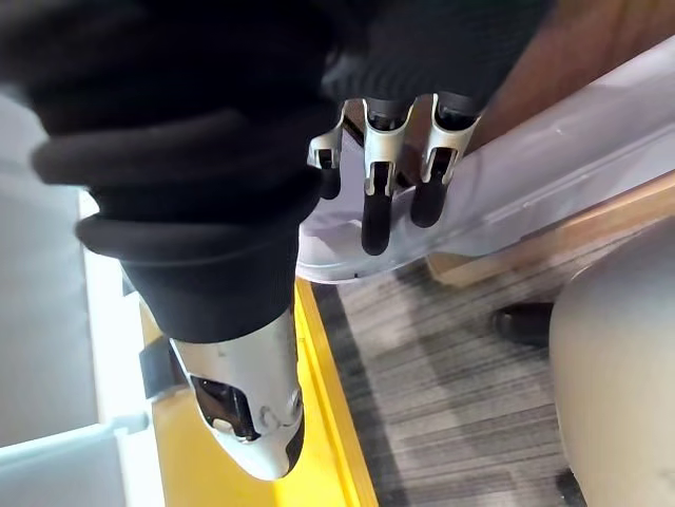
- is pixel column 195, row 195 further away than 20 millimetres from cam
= yes
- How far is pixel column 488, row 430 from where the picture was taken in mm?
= 554
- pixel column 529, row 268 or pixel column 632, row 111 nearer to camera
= pixel column 632, row 111
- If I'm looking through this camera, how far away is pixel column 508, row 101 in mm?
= 155
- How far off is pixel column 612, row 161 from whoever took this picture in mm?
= 126
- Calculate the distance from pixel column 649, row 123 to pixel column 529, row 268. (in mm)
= 492
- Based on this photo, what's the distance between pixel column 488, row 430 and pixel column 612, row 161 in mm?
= 561
